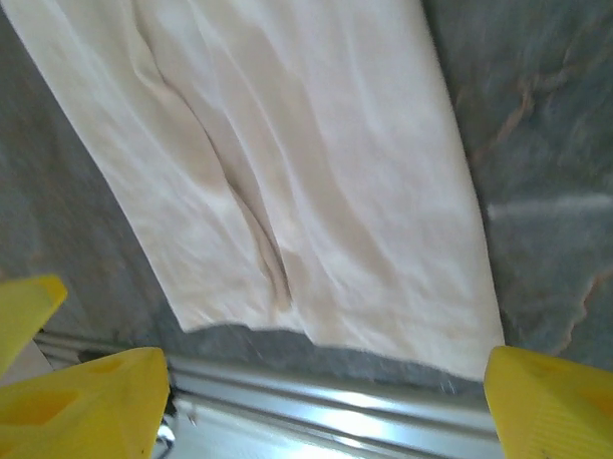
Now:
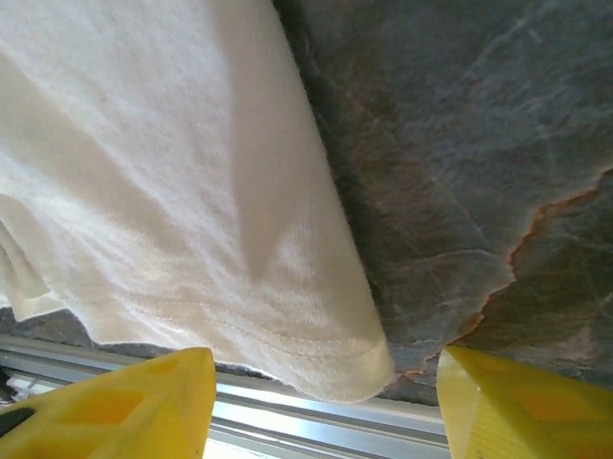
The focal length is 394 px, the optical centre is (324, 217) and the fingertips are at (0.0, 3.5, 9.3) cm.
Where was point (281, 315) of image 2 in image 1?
[449, 324]
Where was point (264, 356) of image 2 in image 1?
[432, 352]
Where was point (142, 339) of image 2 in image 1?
[347, 342]
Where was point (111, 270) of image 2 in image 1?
[343, 297]
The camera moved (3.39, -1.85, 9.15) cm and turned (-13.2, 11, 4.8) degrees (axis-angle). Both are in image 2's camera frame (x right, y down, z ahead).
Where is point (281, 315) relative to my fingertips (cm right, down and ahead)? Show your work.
Same point in image 1: (449, 324)
Lens distortion: small
With the camera's turn undone = (449, 324) rotated by (13.2, -11, -4.8) degrees = (371, 221)
Parallax in y = 221 - 315 = -94 px
Pixels from centre = 221 - 217 = 4 px
Depth = (focal length × move down - pixels from centre × move ahead) / parallax = (394 × (-1.85) - 4 × 9.15) / (-94) = (-728.9 - 36.6) / (-94) = -765.5 / (-94) = 8.1 cm
Right of the camera = (x - centre x) × depth / focal length = (281 - 324) × 8.1 / 394 = -0.9 cm
Down from the camera = (y - centre y) × depth / focal length = (315 - 217) × 8.1 / 394 = 2.0 cm
From the fingertips = (right, down, depth) - fingertips = (-0.9, 2.0, 8.1) - (0.0, 3.5, 9.3) = (-0.9, -1.5, -1.2) cm
If I closed now, would that point be between the fingertips? no
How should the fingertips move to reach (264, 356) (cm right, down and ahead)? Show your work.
Same point in image 1: (432, 352)
Lens distortion: small
With the camera's turn undone = (432, 352) rotated by (13.2, -11, -4.8) degrees = (357, 248)
Parallax in y = 248 - 356 = -108 px
Pixels from centre = 248 - 217 = 31 px
Depth = (focal length × move down - pixels from centre × move ahead) / parallax = (394 × (-1.85) - 31 × 9.15) / (-108) = (-728.9 - 283.65) / (-108) = -1012.55 / (-108) = 9.4 cm
Right of the camera = (x - centre x) × depth / focal length = (264 - 324) × 9.4 / 394 = -1.4 cm
Down from the camera = (y - centre y) × depth / focal length = (356 - 217) × 9.4 / 394 = 3.3 cm
From the fingertips = (right, down, depth) - fingertips = (-1.4, 3.3, 9.4) - (0.0, 3.5, 9.3) = (-1.4, -0.2, 0.1) cm
If I closed now, would that point be between the fingertips? yes
